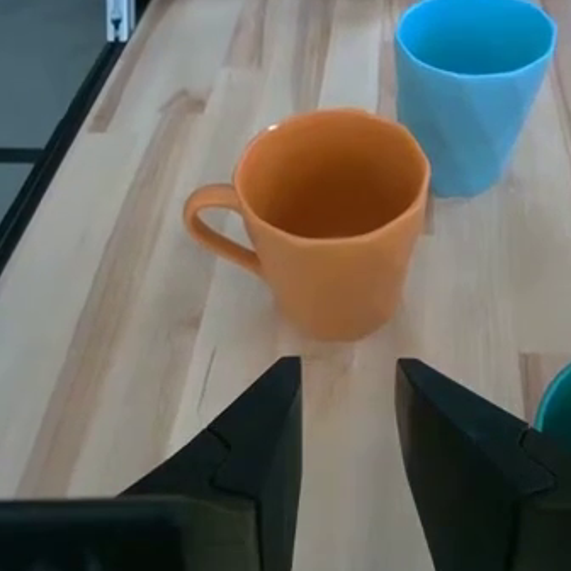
If the robot exchanged the positions of the blue mug located at column 476, row 36 and the orange mug located at column 325, row 194, would the blue mug located at column 476, row 36 appear on the right or left of the orange mug located at column 325, row 194?
Answer:
Left
Suppose I flip the picture like a mirror. Where does the orange mug located at column 325, row 194 land relative to the blue mug located at column 476, row 36: left or right?
Answer:
Right
